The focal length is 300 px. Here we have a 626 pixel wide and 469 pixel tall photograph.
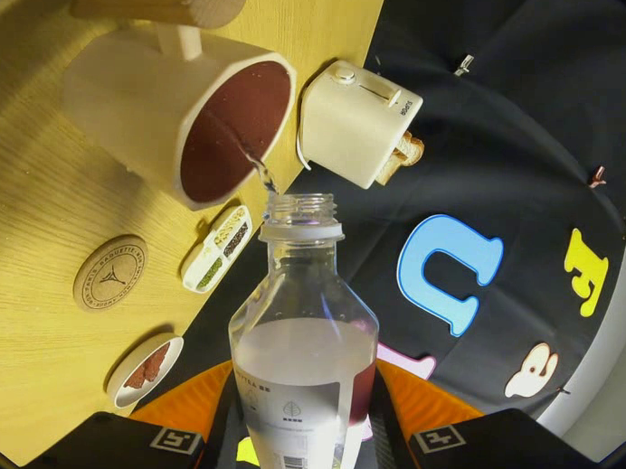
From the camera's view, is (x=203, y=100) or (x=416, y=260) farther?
(x=416, y=260)

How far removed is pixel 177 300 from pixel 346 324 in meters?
0.353

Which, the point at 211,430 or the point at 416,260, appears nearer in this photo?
the point at 211,430

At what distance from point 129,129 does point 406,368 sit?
0.771m

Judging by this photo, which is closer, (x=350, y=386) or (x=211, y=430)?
(x=211, y=430)

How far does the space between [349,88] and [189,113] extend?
34.2cm

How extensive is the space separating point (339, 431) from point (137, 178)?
0.744 feet

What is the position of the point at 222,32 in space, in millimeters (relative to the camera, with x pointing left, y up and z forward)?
(69, 178, 168)

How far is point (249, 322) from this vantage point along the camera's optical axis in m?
0.105

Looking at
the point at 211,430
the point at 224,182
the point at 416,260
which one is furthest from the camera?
the point at 416,260

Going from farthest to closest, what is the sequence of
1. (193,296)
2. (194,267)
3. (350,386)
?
(193,296)
(194,267)
(350,386)

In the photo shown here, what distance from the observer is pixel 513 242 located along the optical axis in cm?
75.2

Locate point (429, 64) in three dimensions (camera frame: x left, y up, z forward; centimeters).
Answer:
(-40.0, 67.2, 80.3)

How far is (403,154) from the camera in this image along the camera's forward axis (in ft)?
1.412

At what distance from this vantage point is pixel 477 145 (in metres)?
0.820

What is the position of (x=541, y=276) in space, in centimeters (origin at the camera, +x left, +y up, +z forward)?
(-73.4, -15.1, 73.7)

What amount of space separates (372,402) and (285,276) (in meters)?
0.074

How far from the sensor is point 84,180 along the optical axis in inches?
5.68

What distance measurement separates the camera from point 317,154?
0.490 meters

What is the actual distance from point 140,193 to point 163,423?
7.73 inches

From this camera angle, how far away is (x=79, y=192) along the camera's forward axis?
14.5cm

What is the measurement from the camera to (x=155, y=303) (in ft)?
1.055

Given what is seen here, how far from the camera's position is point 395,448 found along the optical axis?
0.069m
